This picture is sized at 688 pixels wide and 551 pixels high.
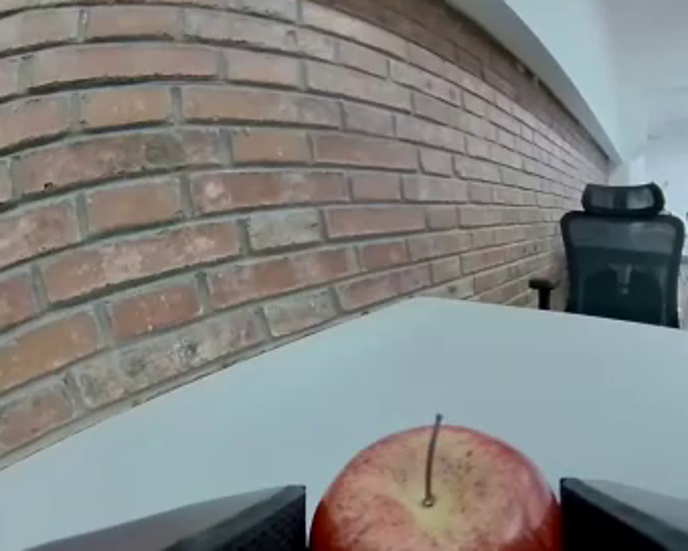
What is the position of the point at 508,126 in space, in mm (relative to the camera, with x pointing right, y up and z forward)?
(472, 488, 844)

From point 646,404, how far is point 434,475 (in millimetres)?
218

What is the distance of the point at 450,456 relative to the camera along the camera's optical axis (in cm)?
7.7

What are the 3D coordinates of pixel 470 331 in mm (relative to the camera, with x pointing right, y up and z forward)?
(161, -69, 367)

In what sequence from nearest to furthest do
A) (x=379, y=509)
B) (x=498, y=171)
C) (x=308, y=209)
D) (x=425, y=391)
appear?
1. (x=379, y=509)
2. (x=425, y=391)
3. (x=308, y=209)
4. (x=498, y=171)

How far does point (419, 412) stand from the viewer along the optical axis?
8.78 inches

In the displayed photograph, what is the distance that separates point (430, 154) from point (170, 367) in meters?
0.584

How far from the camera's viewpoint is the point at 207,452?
0.748ft

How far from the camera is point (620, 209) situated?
935 millimetres

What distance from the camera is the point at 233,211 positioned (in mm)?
407

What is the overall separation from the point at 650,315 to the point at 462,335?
1.023m

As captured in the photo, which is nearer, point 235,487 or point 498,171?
point 235,487

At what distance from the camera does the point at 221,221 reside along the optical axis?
39.9cm

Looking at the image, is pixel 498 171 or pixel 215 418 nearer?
pixel 215 418

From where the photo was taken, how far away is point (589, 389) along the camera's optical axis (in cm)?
18.5

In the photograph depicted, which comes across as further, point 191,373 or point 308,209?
point 308,209

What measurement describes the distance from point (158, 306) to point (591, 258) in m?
1.323

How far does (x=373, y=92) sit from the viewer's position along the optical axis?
0.533 m

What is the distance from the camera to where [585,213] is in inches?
40.59

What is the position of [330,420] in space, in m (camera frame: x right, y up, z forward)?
(-0.016, -0.119, 0.242)

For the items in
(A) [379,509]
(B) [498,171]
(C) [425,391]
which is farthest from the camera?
(B) [498,171]

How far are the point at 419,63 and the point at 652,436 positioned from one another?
29.02 inches

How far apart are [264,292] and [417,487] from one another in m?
0.381
